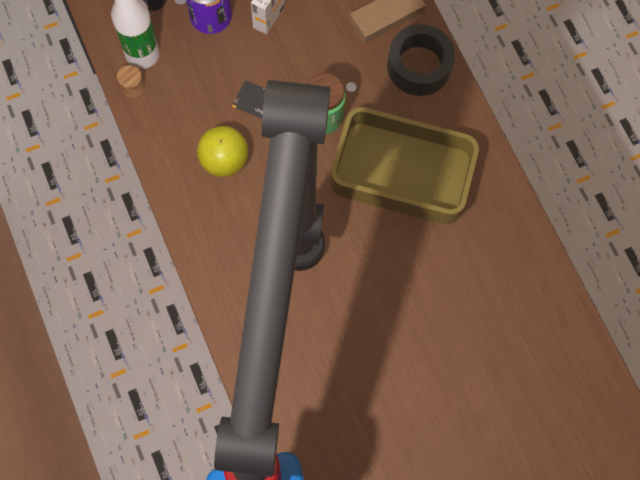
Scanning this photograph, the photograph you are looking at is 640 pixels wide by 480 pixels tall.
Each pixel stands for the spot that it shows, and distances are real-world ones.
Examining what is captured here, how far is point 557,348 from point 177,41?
83.3cm

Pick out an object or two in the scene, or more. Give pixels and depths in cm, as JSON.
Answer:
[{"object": "box", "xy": [384, 16], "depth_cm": 177.6}]

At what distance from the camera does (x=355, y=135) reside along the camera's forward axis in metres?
1.73

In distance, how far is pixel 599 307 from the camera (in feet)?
7.88

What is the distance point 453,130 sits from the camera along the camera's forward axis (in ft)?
5.71

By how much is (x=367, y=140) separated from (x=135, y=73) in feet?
1.34

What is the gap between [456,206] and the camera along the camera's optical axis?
169.8 centimetres

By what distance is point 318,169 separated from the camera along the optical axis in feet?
5.63

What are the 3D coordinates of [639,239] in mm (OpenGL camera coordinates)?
(771, 1, -2456)

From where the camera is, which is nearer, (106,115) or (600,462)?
(600,462)

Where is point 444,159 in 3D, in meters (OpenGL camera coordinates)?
(0.211, 0.136, -1.722)

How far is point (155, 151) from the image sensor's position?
1.72m

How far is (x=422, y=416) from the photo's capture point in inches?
62.82

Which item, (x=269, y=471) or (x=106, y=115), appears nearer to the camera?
(x=269, y=471)

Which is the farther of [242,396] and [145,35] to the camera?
[145,35]

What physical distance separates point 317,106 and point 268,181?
0.328ft

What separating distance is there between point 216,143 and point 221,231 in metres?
0.15

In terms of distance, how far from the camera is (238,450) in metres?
1.16
